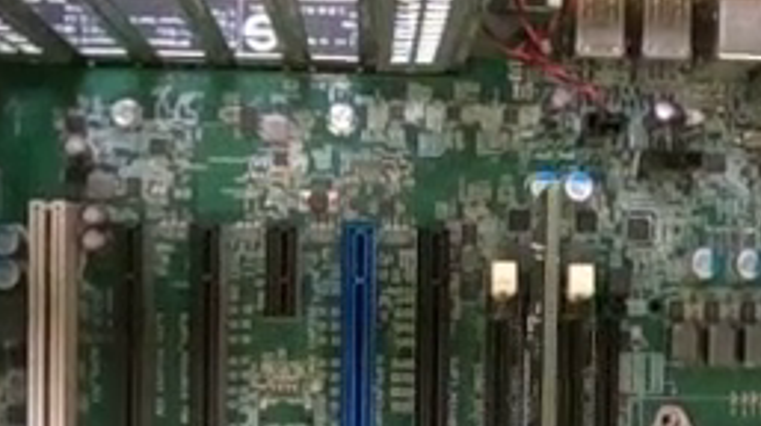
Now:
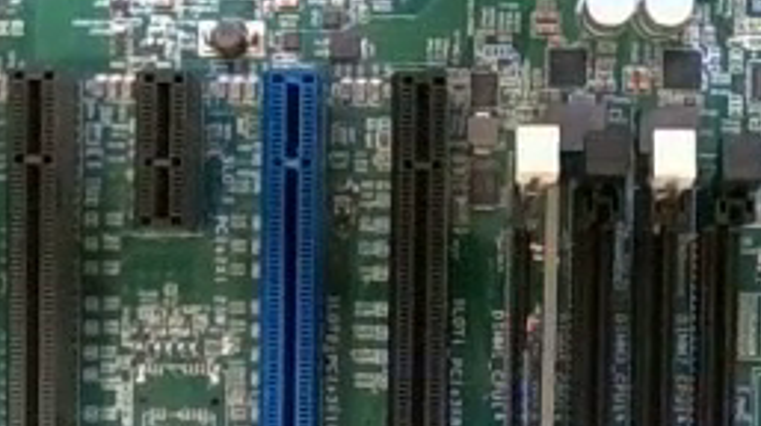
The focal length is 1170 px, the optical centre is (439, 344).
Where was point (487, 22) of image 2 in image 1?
[471, 193]
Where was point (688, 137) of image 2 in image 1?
[589, 270]
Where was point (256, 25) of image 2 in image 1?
[333, 193]
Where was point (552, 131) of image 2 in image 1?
[513, 265]
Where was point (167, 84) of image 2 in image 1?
[286, 232]
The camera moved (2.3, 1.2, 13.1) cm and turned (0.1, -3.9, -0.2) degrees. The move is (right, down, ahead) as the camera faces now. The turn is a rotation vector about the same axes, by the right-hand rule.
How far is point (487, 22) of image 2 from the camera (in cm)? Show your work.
Same point in image 1: (471, 193)
Lens distortion: small
With the camera's turn undone = (471, 193) rotated by (-0.1, 3.9, 0.2) degrees = (551, 195)
Parallax in y = 195 - 22 = 173 px
Pixels from centre = 195 - 344 = -149 px
Depth = (focal length * move down - pixels from centre * move ahead) / parallax = (1170 * 1.2 - (-149) * 13.1) / 173 = (1404 - (-1951.9)) / 173 = 3355.9 / 173 = 19.4 cm
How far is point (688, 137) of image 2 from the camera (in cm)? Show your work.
Same point in image 1: (589, 270)
Lens distortion: small
With the camera's turn undone = (589, 270) rotated by (-0.1, 3.9, 0.2) degrees = (671, 272)
Parallax in y = 272 - 137 = 135 px
Pixels from centre = 272 - 344 = -72 px
Depth = (focal length * move down - pixels from centre * move ahead) / parallax = (1170 * 1.2 - (-72) * 13.1) / 135 = (1404 - (-943.2)) / 135 = 2347.2 / 135 = 17.4 cm
